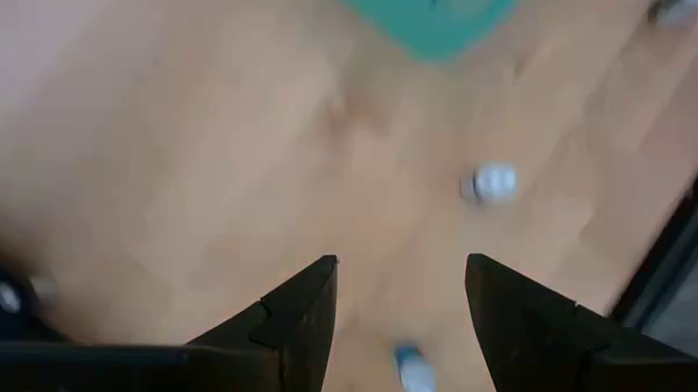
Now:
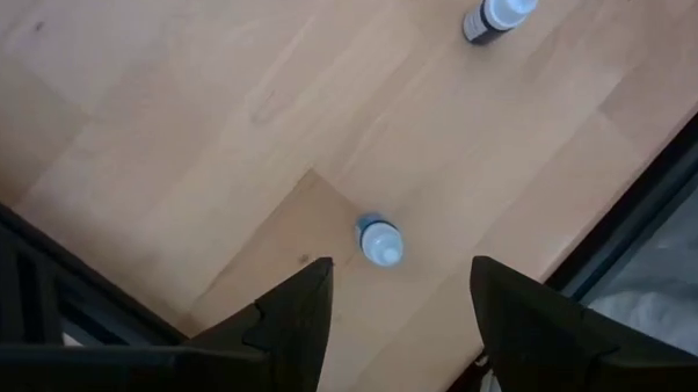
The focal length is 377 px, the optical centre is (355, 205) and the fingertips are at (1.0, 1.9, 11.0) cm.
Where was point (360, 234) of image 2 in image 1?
[397, 363]
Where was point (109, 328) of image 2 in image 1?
out of view
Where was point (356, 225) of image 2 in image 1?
[393, 356]
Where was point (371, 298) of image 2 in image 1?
out of view
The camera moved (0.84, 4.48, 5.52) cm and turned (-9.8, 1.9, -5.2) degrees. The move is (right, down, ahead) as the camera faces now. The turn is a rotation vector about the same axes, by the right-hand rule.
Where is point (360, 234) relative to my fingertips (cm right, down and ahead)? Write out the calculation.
Match in image 1: (397, 363)
Lens distortion: small
Corrected for the turn = (397, 363) rotated by (9.8, -1.9, 5.2) degrees = (372, 294)
Parallax in y = 294 - 234 = 60 px
Pixels from centre = 294 - 205 = 89 px
Depth = (focal length * move down - pixels from centre * move ahead) / parallax = (377 * 4.48 - 89 * 5.52) / 60 = (1688.96 - 491.28) / 60 = 1197.68 / 60 = 20.0 cm
Right of the camera = (x - centre x) * depth / focal length = (360 - 355) * 20.0 / 377 = 0.3 cm
Down from the camera = (y - centre y) * depth / focal length = (234 - 205) * 20.0 / 377 = 1.5 cm
Offset = (right, down, depth) - fingertips = (0.3, 1.5, 20.0) - (1.0, 1.9, 11.0) = (-0.7, -0.4, 9.0) cm
Would closing now pinch that exact spot? no
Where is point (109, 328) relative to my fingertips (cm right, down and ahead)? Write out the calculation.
Match in image 1: out of view, so can't triangulate
Estimated depth: about 17.2 cm
Right of the camera: about -11.4 cm
Down from the camera: about 5.7 cm
Offset = (right, down, depth) - fingertips = (-11.4, 5.7, 17.2) - (1.0, 1.9, 11.0) = (-12.4, 3.8, 6.2) cm
Would closing now pinch that exact spot? no
